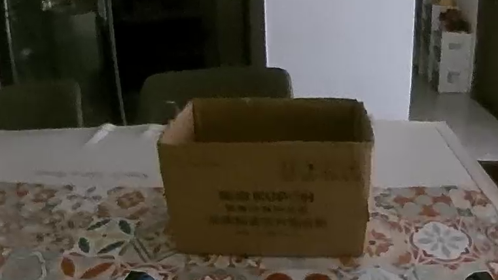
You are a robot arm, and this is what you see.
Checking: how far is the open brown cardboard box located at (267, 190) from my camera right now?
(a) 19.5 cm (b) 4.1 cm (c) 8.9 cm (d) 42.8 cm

d

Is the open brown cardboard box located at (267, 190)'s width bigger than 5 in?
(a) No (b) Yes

b

